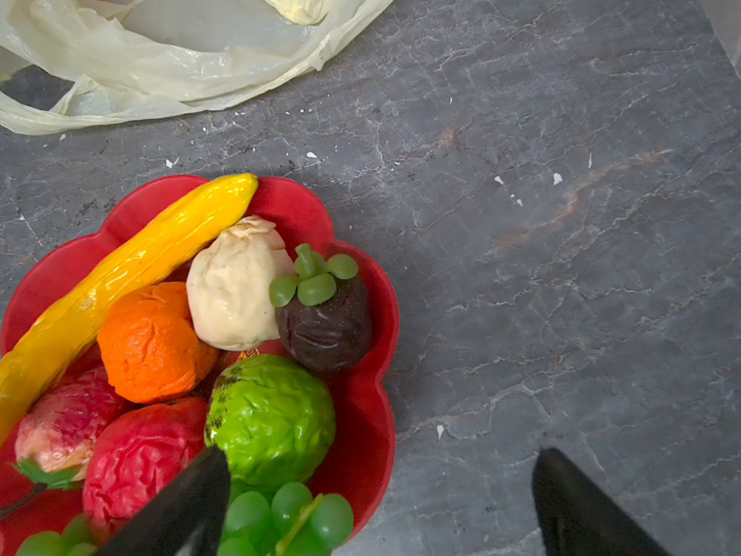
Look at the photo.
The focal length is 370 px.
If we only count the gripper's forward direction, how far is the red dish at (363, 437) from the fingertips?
8.3 centimetres
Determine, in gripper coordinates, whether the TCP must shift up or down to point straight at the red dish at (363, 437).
down
